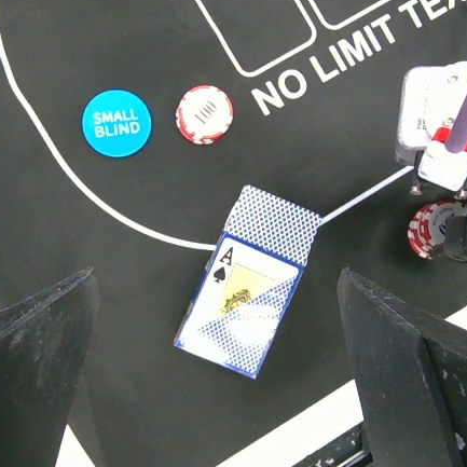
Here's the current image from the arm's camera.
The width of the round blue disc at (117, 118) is 5 centimeters.
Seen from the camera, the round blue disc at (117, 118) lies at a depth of 31 centimeters.
